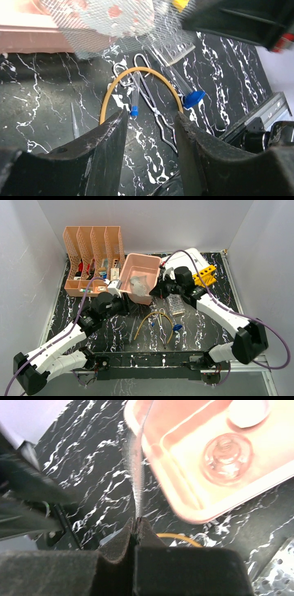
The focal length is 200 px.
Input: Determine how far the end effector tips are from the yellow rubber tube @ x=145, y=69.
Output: 0.243 m
